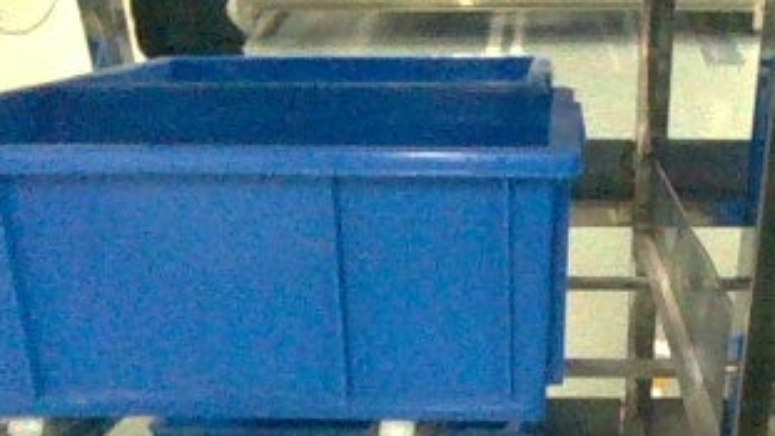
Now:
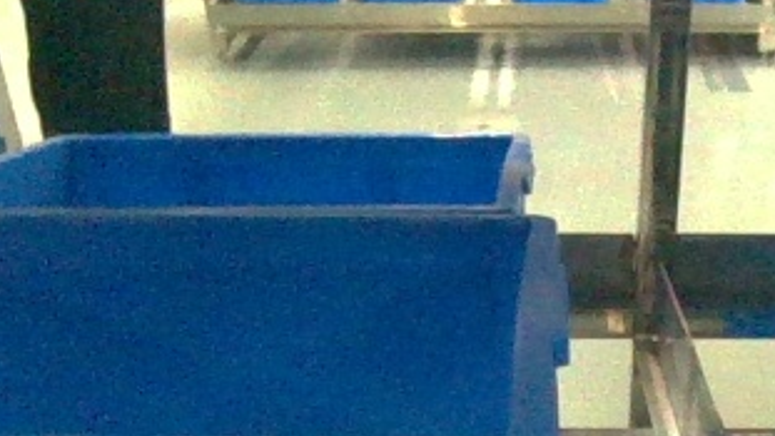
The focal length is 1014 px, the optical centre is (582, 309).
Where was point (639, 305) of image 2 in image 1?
[637, 197]
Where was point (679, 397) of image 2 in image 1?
[669, 253]
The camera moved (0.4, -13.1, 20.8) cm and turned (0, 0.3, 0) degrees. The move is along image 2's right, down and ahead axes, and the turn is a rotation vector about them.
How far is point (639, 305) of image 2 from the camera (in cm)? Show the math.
Same point in image 1: (637, 197)
Lens distortion: small
Corrected for the turn = (637, 197) rotated by (0, -0.3, 0) degrees = (632, 197)
Parallax in y = 197 - 305 = -108 px
Pixels from centre = 197 - 309 = -112 px
Depth = (focal length × move down - pixels from centre × move ahead) / parallax = (1014 × (-13.1) - (-112) × 20.8) / (-108) = (-13283.4 - (-2329.6)) / (-108) = -10953.8 / (-108) = 101.4 cm
